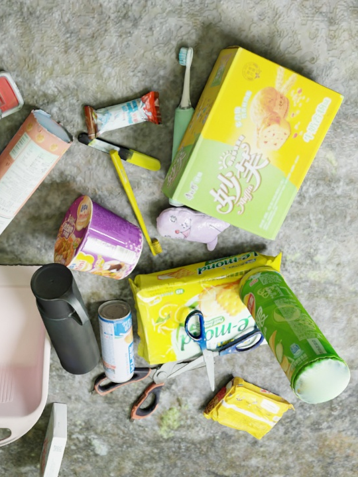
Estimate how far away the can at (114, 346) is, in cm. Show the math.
Edge pixels: (114, 299), (118, 383)
Actual span: about 13.7 cm
Span in pixels = sqrt((118 - 114)^2 + (383 - 299)^2) = 84 px
Focal length: about 610 px
Distance from the camera = focal length * actual span / span in pixels = 610 * 13.7 / 84 = 99.5 cm
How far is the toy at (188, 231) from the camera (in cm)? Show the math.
Edge pixels: (157, 216), (218, 235)
Actual span: about 9.4 cm
Span in pixels = sqrt((218 - 157)^2 + (235 - 216)^2) = 64 px
Distance from the camera = focal length * actual span / span in pixels = 610 * 9.4 / 64 = 89.6 cm
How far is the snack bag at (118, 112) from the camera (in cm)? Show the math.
Edge pixels: (85, 122), (159, 106)
Actual span: about 10.2 cm
Span in pixels = sqrt((159 - 85)^2 + (122 - 106)^2) = 76 px
Distance from the camera = focal length * actual span / span in pixels = 610 * 10.2 / 76 = 81.9 cm
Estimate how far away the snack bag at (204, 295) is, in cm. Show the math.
Edge pixels: (130, 288), (281, 256)
Actual span: about 24.4 cm
Span in pixels = sqrt((281 - 130)^2 + (288 - 256)^2) = 154 px
Distance from the camera = focal length * actual span / span in pixels = 610 * 24.4 / 154 = 96.6 cm
